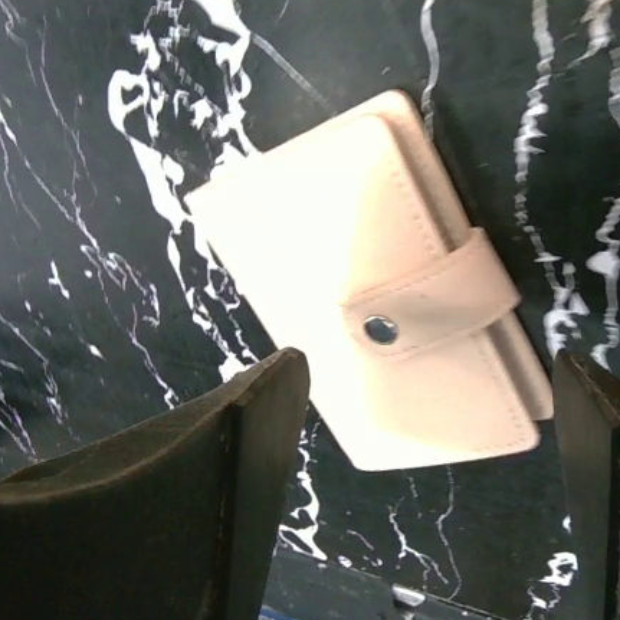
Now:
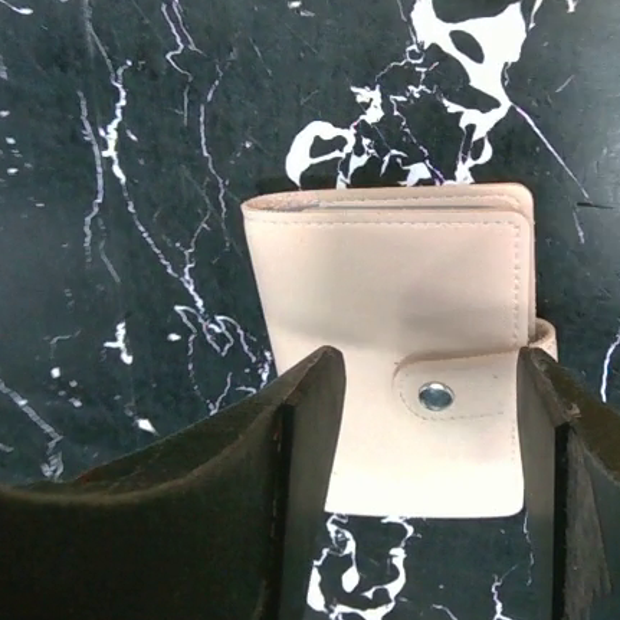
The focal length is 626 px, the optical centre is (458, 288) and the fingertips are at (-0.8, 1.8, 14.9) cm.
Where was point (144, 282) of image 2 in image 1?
[55, 227]
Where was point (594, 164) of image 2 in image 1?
[335, 85]
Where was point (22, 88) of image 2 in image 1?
out of view
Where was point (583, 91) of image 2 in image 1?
[302, 11]
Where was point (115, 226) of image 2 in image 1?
[23, 180]
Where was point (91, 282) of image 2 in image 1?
[24, 228]
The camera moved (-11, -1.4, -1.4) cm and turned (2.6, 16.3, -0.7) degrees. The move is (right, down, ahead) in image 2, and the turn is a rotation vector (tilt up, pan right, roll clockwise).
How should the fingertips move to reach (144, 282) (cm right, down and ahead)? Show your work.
Same point in image 1: (55, 227)
Lens distortion: small
With the camera's turn undone = (55, 227) rotated by (-2.6, -16.3, 0.7) degrees = (-260, 235)
Parallax in x = -260 − 144 = -404 px
Pixels from centre = -260 − 458 = -718 px
Depth = (focal length × move right − pixels from centre × move ahead) ÷ parallax = (626 × (-11) − (-718) × (-1.4)) ÷ (-404) = (-6886 − 1005.2) ÷ (-404) = -7891.2 ÷ (-404) = 19.5 cm
Right of the camera = (x − centre x) × depth ÷ focal length = (144 − 458) × 19.5 ÷ 626 = -9.8 cm
Down from the camera = (y − centre y) × depth ÷ focal length = (282 − 288) × 19.5 ÷ 626 = -0.2 cm
From the fingertips = (right, down, depth) − fingertips = (-9.8, -0.2, 19.5) − (-0.8, 1.8, 14.9) = (-9.0, -2.0, 4.6) cm
Would the fingertips close on that exact spot? no
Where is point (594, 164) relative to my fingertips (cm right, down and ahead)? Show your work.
Same point in image 1: (335, 85)
Lens distortion: small
With the camera's turn undone = (335, 85) rotated by (-2.6, -16.3, 0.7) degrees = (139, 94)
Parallax in x = 139 − 594 = -455 px
Pixels from centre = 139 − 458 = -319 px
Depth = (focal length × move right − pixels from centre × move ahead) ÷ parallax = (626 × (-11) − (-319) × (-1.4)) ÷ (-455) = (-6886 − 446.6) ÷ (-455) = -7332.6 ÷ (-455) = 16.1 cm
Right of the camera = (x − centre x) × depth ÷ focal length = (594 − 458) × 16.1 ÷ 626 = 3.5 cm
Down from the camera = (y − centre y) × depth ÷ focal length = (164 − 288) × 16.1 ÷ 626 = -3.2 cm
From the fingertips = (right, down, depth) − fingertips = (3.5, -3.2, 16.1) − (-0.8, 1.8, 14.9) = (4.3, -5.0, 1.2) cm
Would the fingertips close on that exact spot? no
